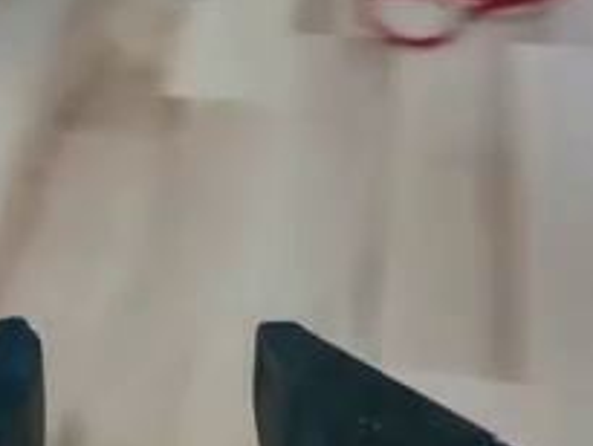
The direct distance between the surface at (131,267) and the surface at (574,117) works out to 0.169 m.
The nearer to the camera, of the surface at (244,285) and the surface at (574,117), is the surface at (244,285).
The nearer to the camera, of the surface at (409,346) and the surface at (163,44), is the surface at (409,346).
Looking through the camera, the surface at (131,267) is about 0.320 m away.
